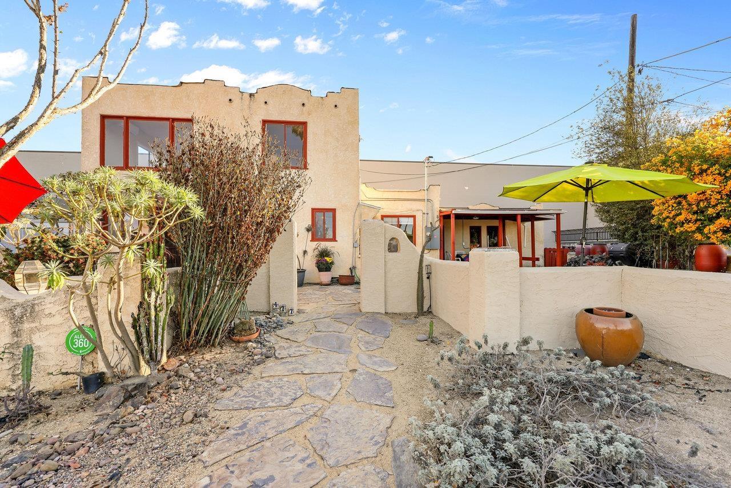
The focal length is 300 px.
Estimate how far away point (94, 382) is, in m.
2.893
